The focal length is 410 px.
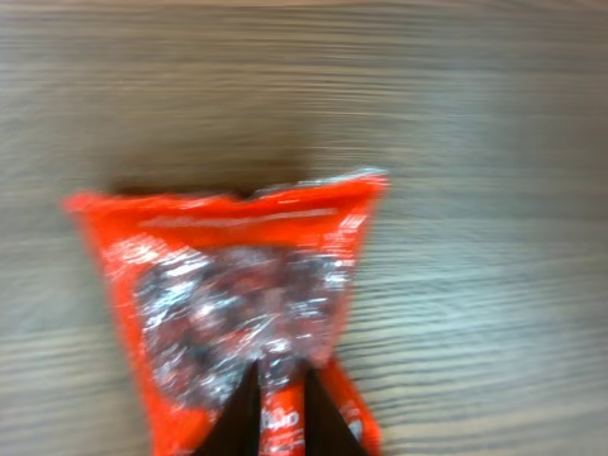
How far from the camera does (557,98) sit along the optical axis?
19.2 cm

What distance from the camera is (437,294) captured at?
0.22 meters

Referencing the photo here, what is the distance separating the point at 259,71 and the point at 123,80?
0.163ft

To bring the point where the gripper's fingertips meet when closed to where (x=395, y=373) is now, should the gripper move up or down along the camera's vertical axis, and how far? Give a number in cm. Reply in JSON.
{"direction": "down", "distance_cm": 4.6}

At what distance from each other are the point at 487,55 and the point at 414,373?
16.6 centimetres

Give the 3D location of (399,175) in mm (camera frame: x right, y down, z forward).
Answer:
(42, -23, 186)

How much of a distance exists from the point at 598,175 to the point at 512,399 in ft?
0.47

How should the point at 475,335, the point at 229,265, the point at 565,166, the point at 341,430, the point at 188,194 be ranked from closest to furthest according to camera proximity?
the point at 341,430, the point at 229,265, the point at 188,194, the point at 565,166, the point at 475,335

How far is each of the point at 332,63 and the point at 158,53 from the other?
0.07 meters

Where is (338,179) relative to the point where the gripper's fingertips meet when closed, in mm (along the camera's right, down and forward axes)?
(20, -56, 85)

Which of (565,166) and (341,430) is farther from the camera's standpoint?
(565,166)

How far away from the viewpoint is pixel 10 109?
13.9 centimetres

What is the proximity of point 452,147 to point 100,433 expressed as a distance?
0.714ft

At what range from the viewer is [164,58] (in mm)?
145

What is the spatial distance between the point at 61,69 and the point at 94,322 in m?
0.10

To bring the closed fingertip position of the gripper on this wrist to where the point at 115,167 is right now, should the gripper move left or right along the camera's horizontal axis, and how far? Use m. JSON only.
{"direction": "left", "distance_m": 0.067}

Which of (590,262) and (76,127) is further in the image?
(590,262)

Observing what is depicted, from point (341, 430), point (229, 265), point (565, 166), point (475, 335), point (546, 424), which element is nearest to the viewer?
point (341, 430)

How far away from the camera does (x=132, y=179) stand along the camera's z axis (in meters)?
0.16

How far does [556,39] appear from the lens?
18.1 centimetres

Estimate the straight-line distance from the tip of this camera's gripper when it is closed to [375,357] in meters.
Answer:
0.14

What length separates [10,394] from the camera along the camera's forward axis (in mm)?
178

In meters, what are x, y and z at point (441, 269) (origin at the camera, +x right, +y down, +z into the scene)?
(0.069, 0.021, 0.212)

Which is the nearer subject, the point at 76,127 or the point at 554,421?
the point at 76,127

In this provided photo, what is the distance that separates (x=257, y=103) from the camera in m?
0.16

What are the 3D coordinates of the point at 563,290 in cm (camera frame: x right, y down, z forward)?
(14.6, 3.5, 23.8)

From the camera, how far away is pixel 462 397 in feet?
0.83
